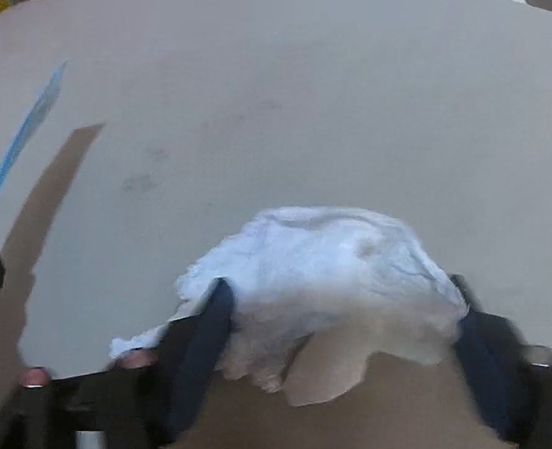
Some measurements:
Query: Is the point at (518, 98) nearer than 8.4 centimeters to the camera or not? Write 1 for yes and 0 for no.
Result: 0
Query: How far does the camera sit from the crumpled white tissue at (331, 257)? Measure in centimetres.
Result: I'd estimate 11.1 centimeters.
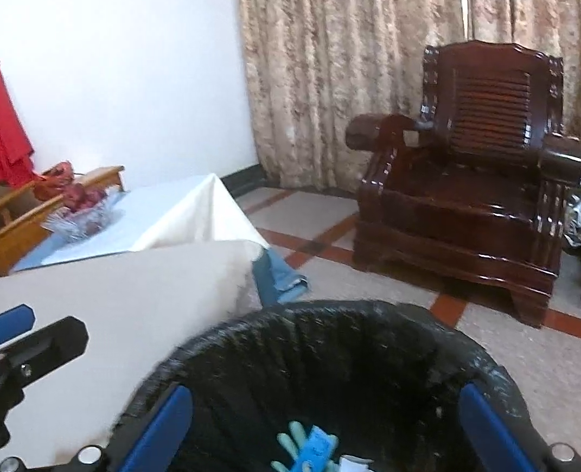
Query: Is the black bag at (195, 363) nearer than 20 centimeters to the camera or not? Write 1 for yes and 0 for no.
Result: 0
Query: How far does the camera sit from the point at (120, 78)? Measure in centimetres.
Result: I'd estimate 182.6 centimeters.
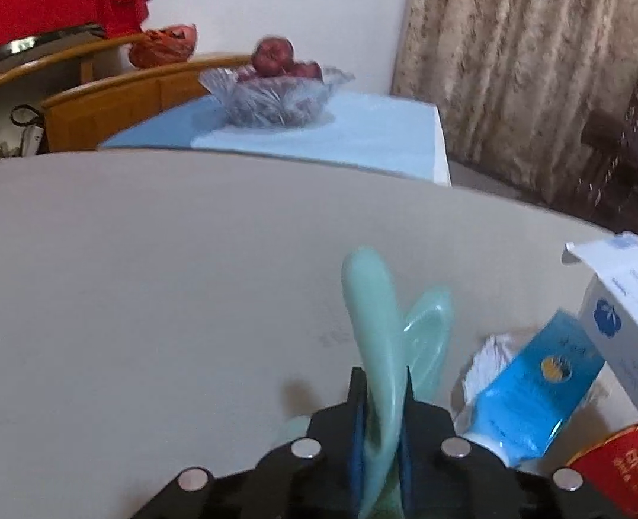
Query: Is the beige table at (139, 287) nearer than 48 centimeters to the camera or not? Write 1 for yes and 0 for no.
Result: 1
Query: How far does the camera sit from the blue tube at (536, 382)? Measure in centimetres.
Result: I'd estimate 15.6 centimeters.
